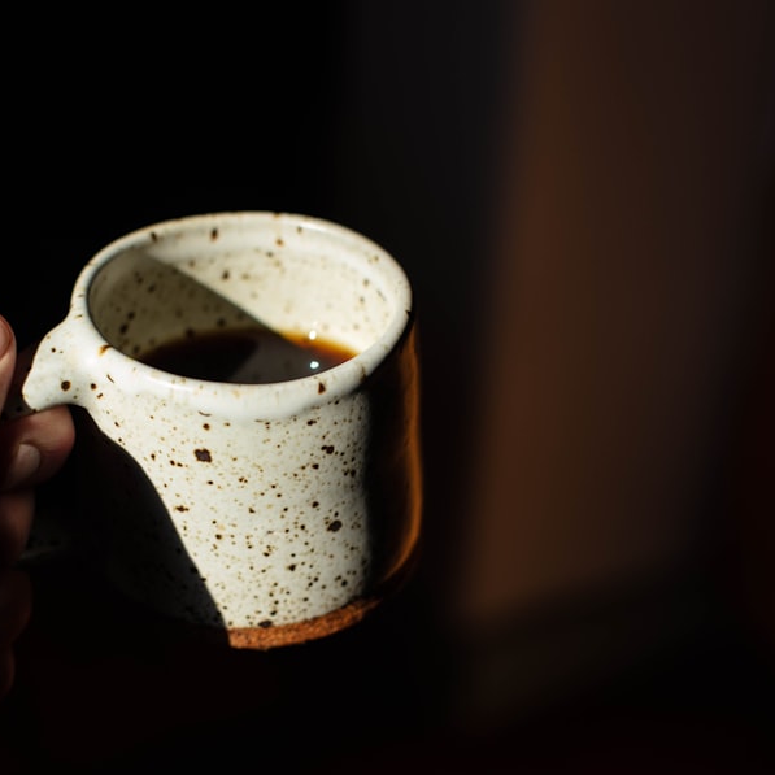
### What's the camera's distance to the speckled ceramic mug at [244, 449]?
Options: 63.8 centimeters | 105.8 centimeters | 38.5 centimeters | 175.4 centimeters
38.5 centimeters

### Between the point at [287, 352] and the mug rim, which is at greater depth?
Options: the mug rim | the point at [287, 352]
the point at [287, 352]

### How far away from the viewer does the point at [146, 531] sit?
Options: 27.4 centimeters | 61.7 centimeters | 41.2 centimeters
41.2 centimeters

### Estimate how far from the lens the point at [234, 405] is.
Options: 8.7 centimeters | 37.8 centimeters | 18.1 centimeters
37.8 centimeters

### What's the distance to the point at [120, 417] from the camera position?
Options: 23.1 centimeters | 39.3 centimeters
39.3 centimeters

